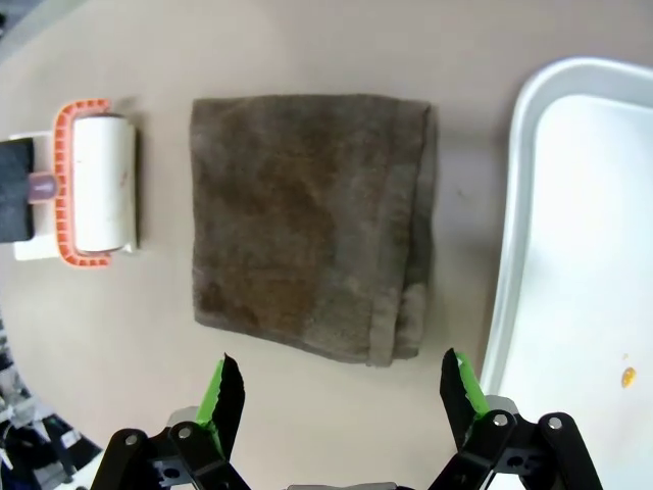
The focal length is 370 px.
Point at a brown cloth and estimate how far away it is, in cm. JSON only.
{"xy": [311, 254], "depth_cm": 22.7}
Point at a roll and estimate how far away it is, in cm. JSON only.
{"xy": [105, 137], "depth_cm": 23.8}
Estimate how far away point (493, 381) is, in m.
0.19
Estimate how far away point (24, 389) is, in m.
1.49
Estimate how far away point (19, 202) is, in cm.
22.3
